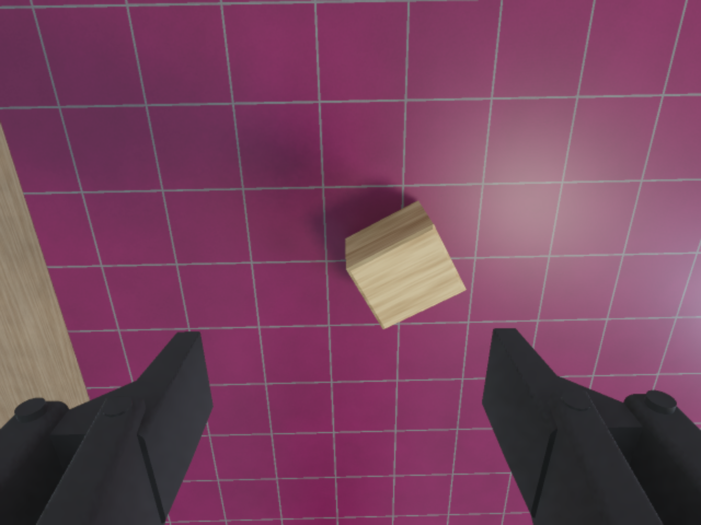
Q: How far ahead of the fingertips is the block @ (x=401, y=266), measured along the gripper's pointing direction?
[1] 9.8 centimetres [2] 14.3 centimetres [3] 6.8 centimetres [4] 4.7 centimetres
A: 3
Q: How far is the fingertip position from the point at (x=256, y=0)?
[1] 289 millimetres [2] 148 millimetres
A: 2
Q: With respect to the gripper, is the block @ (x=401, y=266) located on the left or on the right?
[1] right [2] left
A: 1
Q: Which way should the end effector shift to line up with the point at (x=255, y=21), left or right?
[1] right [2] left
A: 2
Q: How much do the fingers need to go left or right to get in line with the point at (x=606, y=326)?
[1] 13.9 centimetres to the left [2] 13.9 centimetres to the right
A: 2
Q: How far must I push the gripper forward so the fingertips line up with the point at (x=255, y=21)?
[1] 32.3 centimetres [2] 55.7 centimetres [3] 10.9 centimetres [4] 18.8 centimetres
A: 3
